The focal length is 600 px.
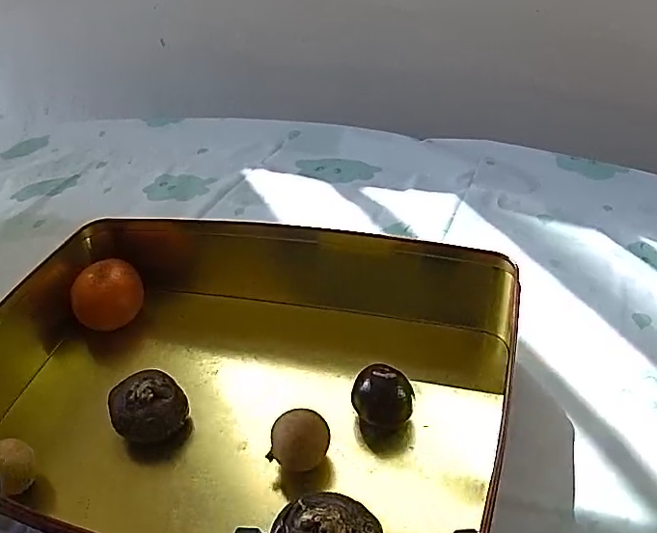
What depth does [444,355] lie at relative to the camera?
27.8 centimetres

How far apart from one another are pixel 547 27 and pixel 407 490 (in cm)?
48.8

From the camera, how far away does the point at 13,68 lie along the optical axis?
0.850 m

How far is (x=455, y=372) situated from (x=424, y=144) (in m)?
0.269

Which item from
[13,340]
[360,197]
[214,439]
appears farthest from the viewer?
[360,197]

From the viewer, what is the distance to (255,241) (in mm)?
303

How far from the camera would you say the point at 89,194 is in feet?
1.583

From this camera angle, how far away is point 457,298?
28.2 centimetres

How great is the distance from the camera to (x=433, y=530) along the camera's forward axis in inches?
7.90

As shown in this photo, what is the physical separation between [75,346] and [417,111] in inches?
17.91

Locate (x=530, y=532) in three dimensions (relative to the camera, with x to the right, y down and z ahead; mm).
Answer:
(76, 97, 196)

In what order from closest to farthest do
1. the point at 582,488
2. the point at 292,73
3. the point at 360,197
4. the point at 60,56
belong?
the point at 582,488
the point at 360,197
the point at 292,73
the point at 60,56

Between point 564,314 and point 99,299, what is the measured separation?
0.249 metres

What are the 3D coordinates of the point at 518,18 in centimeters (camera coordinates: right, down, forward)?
(18.1, -25.5, 53.7)

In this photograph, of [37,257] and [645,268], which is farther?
[37,257]

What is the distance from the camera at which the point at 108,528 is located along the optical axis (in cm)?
21.0

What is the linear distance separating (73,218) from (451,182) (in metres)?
0.293

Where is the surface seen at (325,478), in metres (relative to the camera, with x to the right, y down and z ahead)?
(-0.001, 0.084, 0.225)

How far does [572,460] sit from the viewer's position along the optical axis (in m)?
0.222

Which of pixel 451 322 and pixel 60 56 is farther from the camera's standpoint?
pixel 60 56

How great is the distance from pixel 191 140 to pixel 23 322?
305 mm

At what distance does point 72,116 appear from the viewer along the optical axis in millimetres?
851

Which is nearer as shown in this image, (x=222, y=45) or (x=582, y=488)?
(x=582, y=488)
